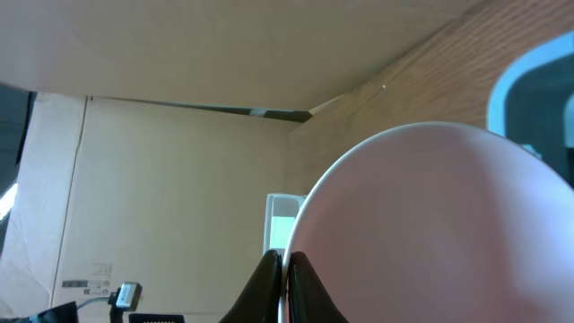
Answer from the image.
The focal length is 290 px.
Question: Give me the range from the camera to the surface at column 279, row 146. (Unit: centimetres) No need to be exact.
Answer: It's roughly 114cm from the lens.

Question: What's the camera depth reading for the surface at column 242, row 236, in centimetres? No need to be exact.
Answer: It's about 106cm away.

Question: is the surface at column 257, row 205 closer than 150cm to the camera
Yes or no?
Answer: yes

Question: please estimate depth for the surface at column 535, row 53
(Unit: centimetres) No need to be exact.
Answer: I'd estimate 14cm.

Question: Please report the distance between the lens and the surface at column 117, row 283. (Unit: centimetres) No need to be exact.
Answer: Maybe 96cm.

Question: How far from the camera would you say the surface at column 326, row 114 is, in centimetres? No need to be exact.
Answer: It's 68cm away.

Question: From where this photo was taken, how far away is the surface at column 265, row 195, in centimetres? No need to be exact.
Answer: It's about 109cm away.

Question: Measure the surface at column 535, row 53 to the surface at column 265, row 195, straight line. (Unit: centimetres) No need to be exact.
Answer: Somewhere around 99cm.

